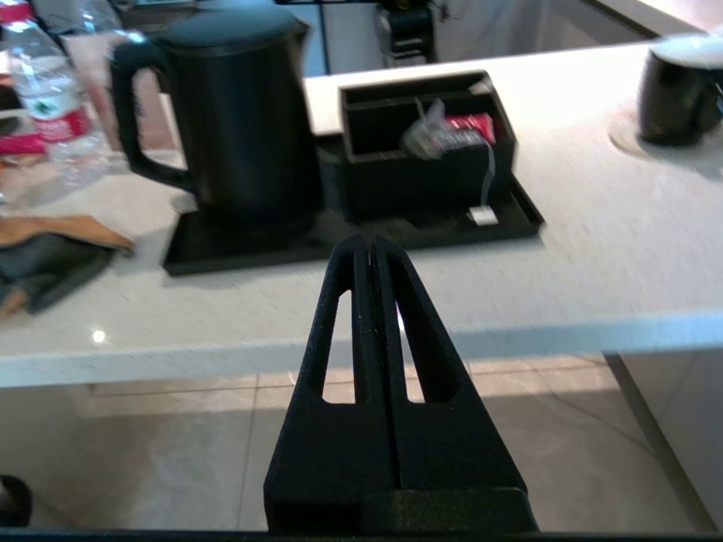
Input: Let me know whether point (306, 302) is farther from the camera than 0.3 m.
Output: yes
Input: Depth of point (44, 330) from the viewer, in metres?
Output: 0.413 m
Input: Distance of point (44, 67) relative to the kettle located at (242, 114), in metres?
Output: 0.288 m
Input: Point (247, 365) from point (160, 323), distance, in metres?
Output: 0.088 m
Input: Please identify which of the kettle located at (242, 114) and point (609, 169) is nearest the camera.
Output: the kettle located at (242, 114)
